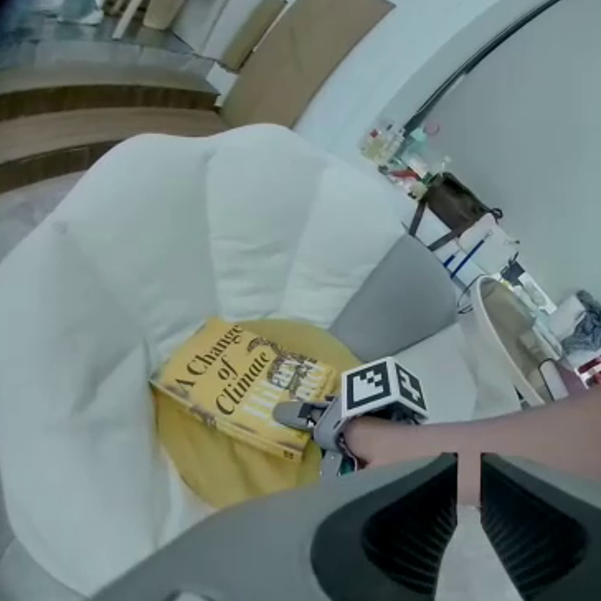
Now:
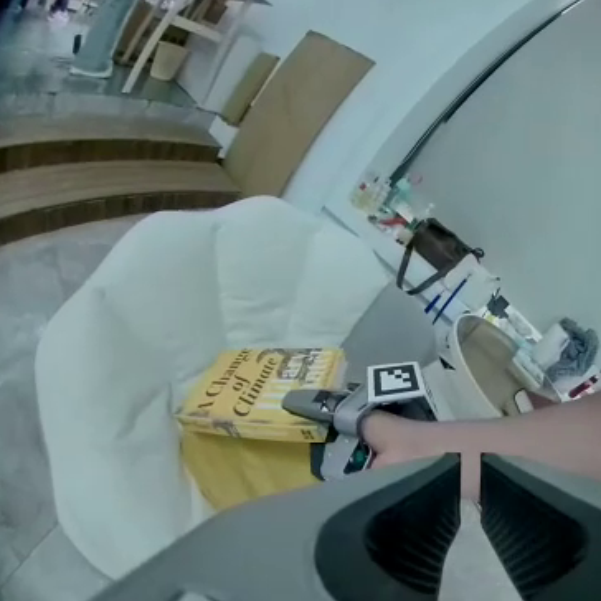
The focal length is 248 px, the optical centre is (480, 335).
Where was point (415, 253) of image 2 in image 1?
[428, 209]
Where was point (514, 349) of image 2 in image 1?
[530, 318]
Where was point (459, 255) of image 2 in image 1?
[476, 214]
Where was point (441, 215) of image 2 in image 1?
[457, 170]
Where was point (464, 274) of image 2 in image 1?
[481, 235]
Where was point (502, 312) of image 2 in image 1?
[516, 280]
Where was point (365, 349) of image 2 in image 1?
[377, 306]
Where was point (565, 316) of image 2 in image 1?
[582, 288]
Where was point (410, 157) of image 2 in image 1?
[427, 106]
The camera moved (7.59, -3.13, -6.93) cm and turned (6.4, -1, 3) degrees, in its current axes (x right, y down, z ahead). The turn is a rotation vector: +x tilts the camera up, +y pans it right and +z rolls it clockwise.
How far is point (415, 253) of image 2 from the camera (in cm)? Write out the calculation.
Match in image 1: (428, 209)
Lens distortion: too large to triangulate
Depth ≈ 117.7 cm
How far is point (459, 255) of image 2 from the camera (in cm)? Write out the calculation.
Match in image 1: (476, 214)
Lens distortion: too large to triangulate
Depth ≈ 121.9 cm
